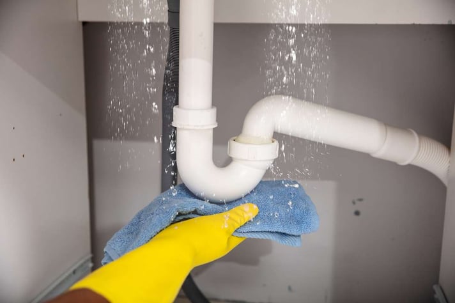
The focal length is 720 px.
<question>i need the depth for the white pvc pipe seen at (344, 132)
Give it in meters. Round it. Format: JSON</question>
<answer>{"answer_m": 0.93}</answer>
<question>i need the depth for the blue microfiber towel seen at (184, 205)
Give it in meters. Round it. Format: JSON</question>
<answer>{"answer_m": 0.85}</answer>
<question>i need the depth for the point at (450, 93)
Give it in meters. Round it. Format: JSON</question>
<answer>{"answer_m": 1.04}</answer>
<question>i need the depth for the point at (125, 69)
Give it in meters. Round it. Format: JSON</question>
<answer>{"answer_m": 1.09}</answer>
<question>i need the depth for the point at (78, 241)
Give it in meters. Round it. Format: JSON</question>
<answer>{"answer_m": 1.09}</answer>
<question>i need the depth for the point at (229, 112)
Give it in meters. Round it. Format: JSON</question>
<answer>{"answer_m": 1.09}</answer>
